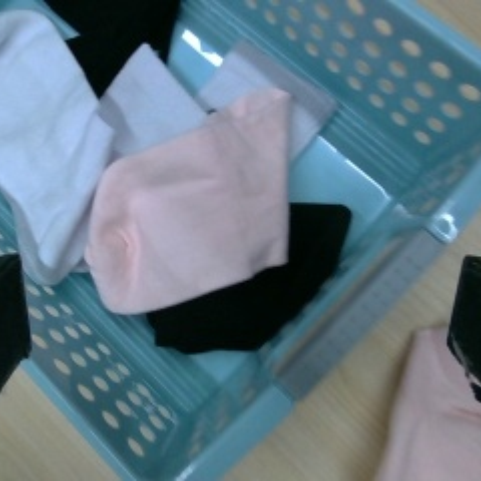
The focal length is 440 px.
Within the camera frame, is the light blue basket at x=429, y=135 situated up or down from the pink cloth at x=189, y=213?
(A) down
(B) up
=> B
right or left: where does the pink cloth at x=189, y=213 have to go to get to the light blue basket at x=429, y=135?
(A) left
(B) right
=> B
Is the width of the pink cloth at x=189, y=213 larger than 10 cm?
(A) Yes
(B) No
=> B
